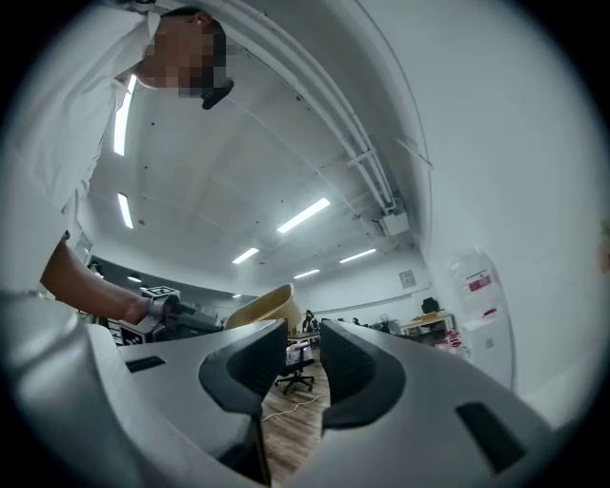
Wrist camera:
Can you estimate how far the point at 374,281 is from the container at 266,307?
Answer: 5.55 m
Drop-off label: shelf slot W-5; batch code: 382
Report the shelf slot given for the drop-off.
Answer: The drop-off shelf slot is W-5.
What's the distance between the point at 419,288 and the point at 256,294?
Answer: 6.00 m
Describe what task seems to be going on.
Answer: A person seems to be handling a yellowish container with a gripper in an indoor workspace.
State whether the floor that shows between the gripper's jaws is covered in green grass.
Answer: No, the floor there has a wood-look surface.
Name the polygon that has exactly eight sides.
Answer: A polygon with exactly eight sides is an octagon.
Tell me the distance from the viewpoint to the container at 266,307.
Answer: 0.30 m
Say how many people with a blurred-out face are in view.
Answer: One person
